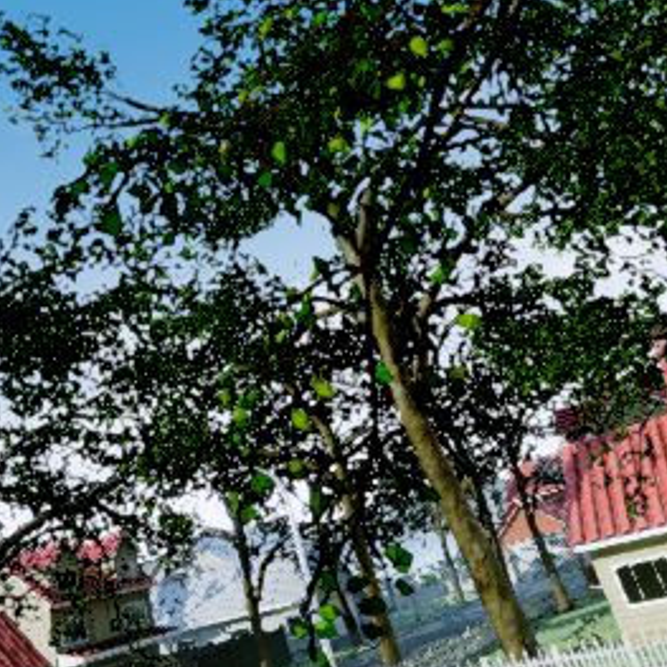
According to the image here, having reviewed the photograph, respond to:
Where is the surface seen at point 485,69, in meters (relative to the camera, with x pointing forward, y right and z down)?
(3.74, 0.67, -1.24)

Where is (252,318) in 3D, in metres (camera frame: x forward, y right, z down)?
(36.07, -3.85, -0.96)

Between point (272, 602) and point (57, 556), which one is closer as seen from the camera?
point (57, 556)

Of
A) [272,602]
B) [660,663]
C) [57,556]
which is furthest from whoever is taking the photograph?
[272,602]

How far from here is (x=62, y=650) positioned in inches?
1790

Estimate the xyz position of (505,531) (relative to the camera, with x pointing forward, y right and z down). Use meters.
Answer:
(84.79, 15.02, 17.33)

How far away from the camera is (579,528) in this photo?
32.2 meters

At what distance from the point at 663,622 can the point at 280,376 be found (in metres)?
19.7

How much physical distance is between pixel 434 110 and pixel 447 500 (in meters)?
27.3

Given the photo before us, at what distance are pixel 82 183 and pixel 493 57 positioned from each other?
196cm

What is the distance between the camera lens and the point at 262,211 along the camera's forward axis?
42741 mm

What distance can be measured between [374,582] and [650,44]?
31942 millimetres

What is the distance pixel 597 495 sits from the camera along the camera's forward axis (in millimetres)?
33087

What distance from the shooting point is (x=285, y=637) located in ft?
179

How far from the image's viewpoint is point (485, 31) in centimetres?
593

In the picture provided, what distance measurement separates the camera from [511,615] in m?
30.4

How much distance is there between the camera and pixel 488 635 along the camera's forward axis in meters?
40.7

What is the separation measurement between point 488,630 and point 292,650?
71.6 feet

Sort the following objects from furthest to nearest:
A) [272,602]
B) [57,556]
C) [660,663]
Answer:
[272,602]
[57,556]
[660,663]

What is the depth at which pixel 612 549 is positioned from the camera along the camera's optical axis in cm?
3182

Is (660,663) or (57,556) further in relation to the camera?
(57,556)

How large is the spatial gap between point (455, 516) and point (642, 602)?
646 centimetres
